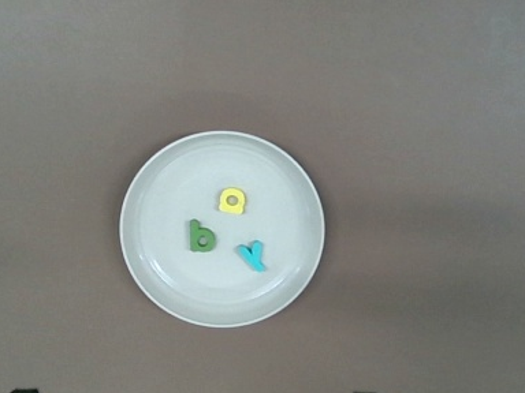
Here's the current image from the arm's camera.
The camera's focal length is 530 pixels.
How much is the width of the beige plate near [205, 299] (millimetres)? A rough figure will do. Return JSON. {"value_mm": 199}
What distance is the beige plate near [205, 299] from the camera at (millimetres)? A rough figure will do. Return JSON. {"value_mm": 547}
